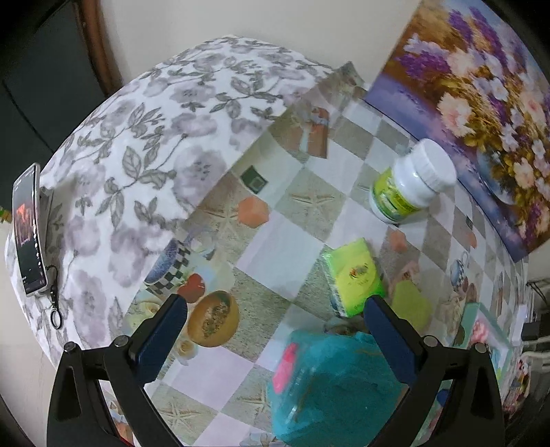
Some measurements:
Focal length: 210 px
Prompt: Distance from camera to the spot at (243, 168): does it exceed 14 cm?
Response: yes

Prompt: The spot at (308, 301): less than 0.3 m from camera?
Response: yes

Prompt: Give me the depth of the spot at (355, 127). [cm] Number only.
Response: 27.2

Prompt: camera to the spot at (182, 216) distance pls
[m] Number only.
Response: 0.198

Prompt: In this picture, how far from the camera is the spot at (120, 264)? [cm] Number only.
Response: 17.3

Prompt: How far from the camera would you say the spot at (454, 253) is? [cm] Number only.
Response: 23.8

